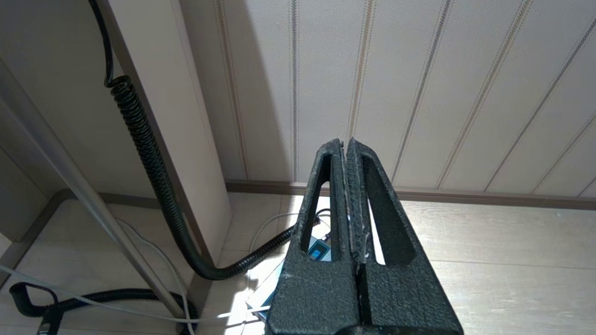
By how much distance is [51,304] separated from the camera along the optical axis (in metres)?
0.781

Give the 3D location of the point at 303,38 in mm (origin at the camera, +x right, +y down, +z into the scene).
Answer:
(10, -221, 621)

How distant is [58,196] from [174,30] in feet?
2.236

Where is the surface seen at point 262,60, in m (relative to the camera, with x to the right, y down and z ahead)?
(-0.064, -0.195, 0.662)

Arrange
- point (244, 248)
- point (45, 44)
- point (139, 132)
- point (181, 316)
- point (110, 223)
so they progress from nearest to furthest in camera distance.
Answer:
point (139, 132) < point (110, 223) < point (45, 44) < point (181, 316) < point (244, 248)

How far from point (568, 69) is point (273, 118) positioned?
0.546 metres

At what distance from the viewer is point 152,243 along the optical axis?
0.890 m

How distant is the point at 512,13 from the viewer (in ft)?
1.788

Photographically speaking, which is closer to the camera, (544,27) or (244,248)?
(544,27)

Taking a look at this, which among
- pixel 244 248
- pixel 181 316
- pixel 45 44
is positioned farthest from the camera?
pixel 244 248

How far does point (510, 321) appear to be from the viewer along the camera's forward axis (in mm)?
735

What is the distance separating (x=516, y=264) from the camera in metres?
0.814

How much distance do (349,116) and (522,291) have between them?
540 mm

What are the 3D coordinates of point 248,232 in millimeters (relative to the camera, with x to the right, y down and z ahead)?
(-123, 159, 901)

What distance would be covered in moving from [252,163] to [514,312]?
2.177ft

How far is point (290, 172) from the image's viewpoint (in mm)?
893

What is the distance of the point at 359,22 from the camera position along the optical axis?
0.588m

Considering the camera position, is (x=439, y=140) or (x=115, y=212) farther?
(x=115, y=212)

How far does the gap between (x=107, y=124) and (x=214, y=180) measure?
0.235m

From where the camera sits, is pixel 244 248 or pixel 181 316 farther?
pixel 244 248

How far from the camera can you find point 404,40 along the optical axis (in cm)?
60.1

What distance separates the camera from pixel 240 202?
3.128ft

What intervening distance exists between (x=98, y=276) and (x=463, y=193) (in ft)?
2.875
